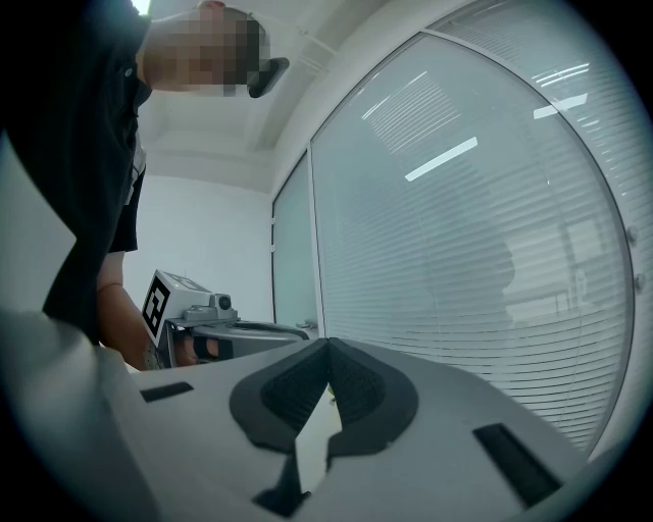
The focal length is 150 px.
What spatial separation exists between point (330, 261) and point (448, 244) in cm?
52.8

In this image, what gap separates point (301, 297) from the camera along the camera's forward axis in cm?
101.0

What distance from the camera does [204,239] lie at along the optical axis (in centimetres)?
130.2

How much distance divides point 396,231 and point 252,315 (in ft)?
4.868

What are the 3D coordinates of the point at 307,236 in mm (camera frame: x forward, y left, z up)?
(993, 136, 153)

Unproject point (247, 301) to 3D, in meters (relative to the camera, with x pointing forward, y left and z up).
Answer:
(1.407, 0.806, -0.416)

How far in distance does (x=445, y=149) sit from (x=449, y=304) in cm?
45.9

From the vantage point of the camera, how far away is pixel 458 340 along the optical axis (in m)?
0.311

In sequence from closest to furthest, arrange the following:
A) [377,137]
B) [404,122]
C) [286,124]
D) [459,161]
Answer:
[459,161]
[404,122]
[377,137]
[286,124]

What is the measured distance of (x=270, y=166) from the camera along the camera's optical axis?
1.996 meters

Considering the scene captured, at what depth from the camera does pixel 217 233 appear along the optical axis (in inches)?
54.67

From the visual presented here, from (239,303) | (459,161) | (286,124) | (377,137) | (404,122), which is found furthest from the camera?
(286,124)

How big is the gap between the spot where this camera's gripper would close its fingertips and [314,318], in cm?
79.9

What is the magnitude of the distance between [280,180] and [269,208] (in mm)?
381

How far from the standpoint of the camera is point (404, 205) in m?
0.472

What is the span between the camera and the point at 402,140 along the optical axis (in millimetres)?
463

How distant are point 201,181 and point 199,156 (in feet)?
1.632

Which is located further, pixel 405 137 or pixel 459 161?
pixel 405 137

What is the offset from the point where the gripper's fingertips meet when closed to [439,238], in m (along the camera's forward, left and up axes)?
(0.273, -0.319, 0.114)

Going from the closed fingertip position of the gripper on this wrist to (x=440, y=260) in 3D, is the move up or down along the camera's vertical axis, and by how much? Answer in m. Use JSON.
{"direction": "up", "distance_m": 0.050}

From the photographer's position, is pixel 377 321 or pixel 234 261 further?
pixel 234 261

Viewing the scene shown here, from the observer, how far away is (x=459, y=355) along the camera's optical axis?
300 millimetres

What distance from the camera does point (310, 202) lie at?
0.962 m

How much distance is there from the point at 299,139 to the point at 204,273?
1588 mm

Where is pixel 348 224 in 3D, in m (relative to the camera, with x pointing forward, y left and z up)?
(0.689, -0.091, 0.158)

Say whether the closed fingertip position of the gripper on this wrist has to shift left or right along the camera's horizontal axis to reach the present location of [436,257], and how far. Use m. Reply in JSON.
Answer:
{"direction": "right", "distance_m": 0.311}

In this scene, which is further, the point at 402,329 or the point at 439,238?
the point at 402,329
